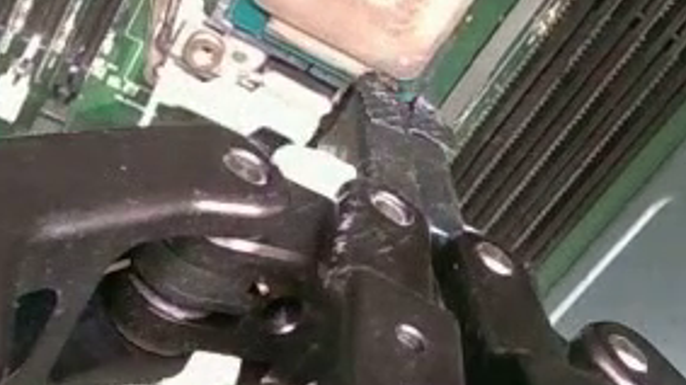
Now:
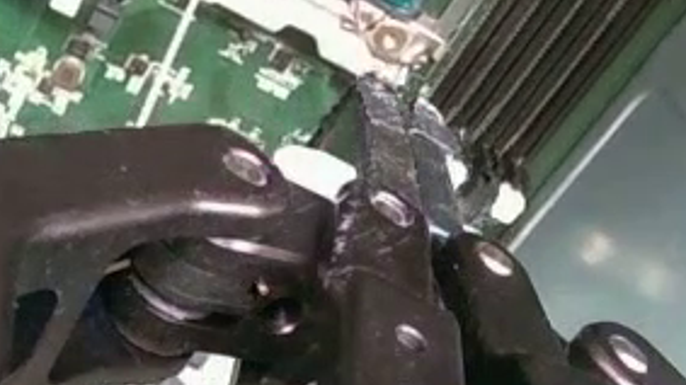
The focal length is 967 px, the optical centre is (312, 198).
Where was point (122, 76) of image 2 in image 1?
hidden
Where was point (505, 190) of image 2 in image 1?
hidden
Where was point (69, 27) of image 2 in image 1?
[11, 129]
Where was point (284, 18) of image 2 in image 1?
[258, 118]
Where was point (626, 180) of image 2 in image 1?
[648, 299]
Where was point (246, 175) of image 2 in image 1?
on the gripper
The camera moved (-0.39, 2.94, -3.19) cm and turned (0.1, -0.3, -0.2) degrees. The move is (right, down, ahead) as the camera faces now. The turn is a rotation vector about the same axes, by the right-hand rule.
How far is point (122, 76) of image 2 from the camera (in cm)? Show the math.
Same point in image 1: hidden, so can't triangulate
Depth by eye: about 27.3 cm
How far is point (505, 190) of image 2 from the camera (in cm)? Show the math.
Same point in image 1: hidden, so can't triangulate
Depth by eye: about 27.9 cm
